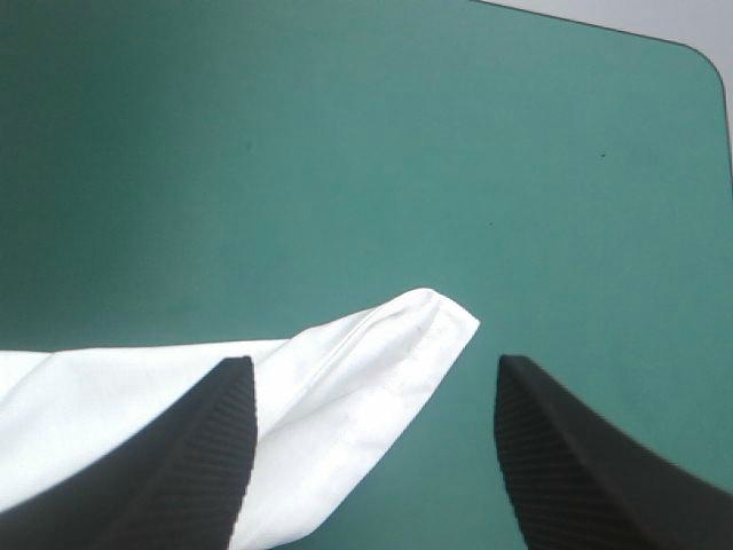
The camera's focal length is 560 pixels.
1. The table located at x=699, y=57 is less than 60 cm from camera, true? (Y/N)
Y
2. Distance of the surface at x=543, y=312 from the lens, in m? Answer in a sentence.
In camera coordinates, the surface at x=543, y=312 has a depth of 0.328 m.
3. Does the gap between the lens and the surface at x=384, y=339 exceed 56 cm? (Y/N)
N
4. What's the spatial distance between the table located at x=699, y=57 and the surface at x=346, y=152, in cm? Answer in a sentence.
The distance from the table located at x=699, y=57 to the surface at x=346, y=152 is 27.7 cm.
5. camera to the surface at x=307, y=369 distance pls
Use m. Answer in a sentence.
The surface at x=307, y=369 is at a depth of 0.283 m.
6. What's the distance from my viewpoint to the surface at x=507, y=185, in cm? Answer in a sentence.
The distance from the camera to the surface at x=507, y=185 is 35.3 cm.
